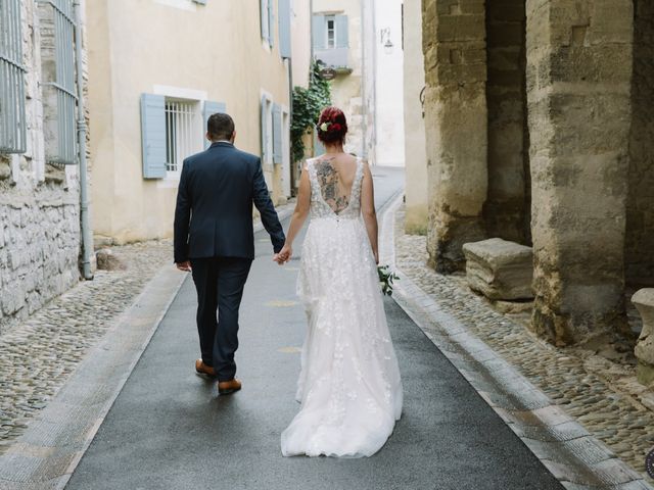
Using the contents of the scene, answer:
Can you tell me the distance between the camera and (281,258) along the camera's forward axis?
535cm

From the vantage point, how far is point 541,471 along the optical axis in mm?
4086

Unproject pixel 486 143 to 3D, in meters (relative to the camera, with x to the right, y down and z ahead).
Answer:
(1.87, -1.19, 10.83)

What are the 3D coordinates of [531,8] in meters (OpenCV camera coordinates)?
(1.54, -1.78, 6.97)

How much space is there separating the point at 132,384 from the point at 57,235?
4123 millimetres

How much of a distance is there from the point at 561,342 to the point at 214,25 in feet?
39.4

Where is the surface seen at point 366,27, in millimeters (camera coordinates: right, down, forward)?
(1666, -9237, 39219)

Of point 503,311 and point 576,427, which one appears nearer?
point 576,427

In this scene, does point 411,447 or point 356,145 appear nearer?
point 411,447

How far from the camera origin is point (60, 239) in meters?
9.66

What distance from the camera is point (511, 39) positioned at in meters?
11.2

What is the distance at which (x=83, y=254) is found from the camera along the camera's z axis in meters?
10.7

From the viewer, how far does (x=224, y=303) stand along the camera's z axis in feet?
18.2

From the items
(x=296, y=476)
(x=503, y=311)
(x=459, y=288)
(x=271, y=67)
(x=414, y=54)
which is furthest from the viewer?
(x=271, y=67)

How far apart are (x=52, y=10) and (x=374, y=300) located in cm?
613

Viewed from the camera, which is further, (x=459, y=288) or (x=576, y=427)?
(x=459, y=288)

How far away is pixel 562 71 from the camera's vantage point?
21.5 ft

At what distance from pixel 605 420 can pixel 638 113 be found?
5837mm

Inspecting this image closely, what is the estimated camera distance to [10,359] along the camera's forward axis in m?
6.46

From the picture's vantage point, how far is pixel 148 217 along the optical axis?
15406 millimetres

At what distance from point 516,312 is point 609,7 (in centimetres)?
286

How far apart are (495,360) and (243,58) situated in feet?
44.6

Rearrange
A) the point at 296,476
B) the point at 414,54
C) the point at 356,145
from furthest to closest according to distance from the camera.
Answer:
the point at 356,145, the point at 414,54, the point at 296,476
